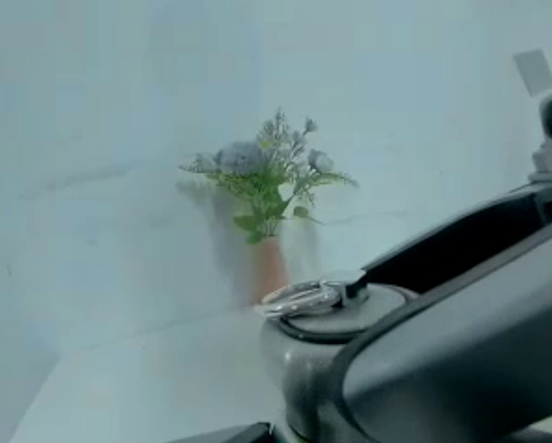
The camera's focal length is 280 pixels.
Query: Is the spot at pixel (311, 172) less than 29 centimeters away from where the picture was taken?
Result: no
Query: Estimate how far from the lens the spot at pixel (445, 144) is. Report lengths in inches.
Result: 30 inches
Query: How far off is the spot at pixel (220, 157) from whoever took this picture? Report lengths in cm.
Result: 45 centimeters
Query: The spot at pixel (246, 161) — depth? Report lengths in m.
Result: 0.43 meters
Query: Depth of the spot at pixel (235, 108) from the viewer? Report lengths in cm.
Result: 56 centimeters
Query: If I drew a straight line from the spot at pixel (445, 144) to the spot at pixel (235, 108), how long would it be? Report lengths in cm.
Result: 62 centimeters
